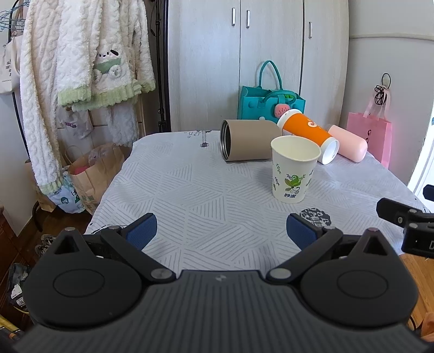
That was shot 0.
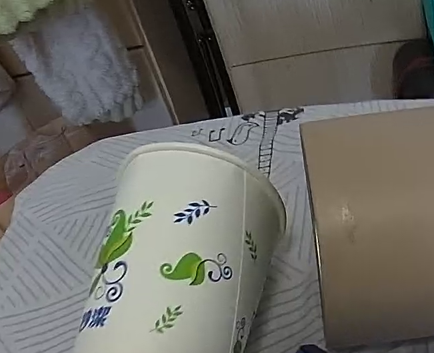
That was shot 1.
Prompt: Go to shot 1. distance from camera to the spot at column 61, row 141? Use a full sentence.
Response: Relative to the camera, the spot at column 61, row 141 sits at a depth of 87.9 centimetres.

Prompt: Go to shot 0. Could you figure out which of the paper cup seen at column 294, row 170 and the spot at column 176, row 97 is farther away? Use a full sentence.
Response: Of the paper cup seen at column 294, row 170 and the spot at column 176, row 97, the more remote from the camera is the spot at column 176, row 97.

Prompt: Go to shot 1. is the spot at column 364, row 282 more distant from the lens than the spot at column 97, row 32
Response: no

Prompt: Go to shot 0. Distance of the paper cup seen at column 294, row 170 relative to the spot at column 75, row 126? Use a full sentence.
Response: The spot at column 75, row 126 and the paper cup seen at column 294, row 170 sit about 120.3 centimetres from each other.

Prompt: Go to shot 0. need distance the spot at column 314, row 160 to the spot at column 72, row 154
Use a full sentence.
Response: distance from the spot at column 314, row 160 to the spot at column 72, row 154 is roughly 139.8 centimetres

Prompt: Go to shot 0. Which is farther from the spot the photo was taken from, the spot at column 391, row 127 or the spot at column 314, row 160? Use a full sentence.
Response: Of the spot at column 391, row 127 and the spot at column 314, row 160, the one sitting further away is the spot at column 391, row 127.

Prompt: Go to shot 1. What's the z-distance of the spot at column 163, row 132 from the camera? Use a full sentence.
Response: The depth of the spot at column 163, row 132 is 32.6 centimetres.

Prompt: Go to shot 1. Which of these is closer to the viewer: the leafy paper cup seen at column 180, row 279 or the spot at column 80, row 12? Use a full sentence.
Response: Of the leafy paper cup seen at column 180, row 279 and the spot at column 80, row 12, nearest the camera position is the leafy paper cup seen at column 180, row 279.

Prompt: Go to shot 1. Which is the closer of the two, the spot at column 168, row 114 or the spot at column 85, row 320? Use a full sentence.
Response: Between the spot at column 168, row 114 and the spot at column 85, row 320, the lens is nearest to the spot at column 85, row 320.

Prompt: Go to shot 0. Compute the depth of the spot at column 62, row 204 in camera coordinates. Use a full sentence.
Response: Judging by eye, the spot at column 62, row 204 is 86.2 centimetres from the camera.

